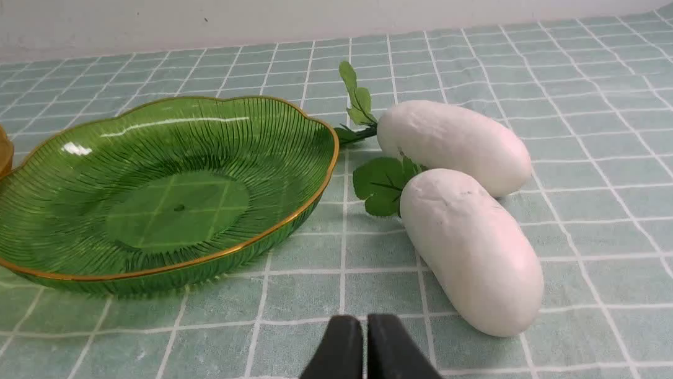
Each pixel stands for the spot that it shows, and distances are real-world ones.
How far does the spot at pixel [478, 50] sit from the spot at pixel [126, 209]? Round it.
about 43 centimetres
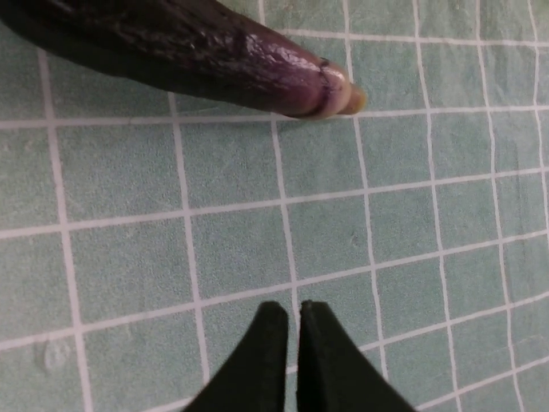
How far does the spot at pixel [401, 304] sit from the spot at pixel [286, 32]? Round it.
about 15 centimetres
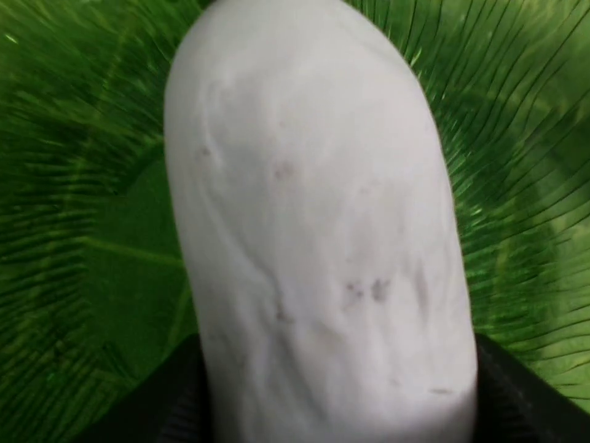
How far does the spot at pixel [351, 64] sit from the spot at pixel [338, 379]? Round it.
about 5 centimetres
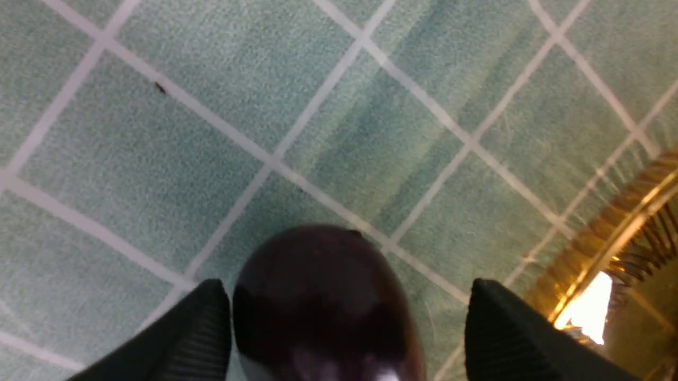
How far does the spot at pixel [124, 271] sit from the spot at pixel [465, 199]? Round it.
about 10 centimetres
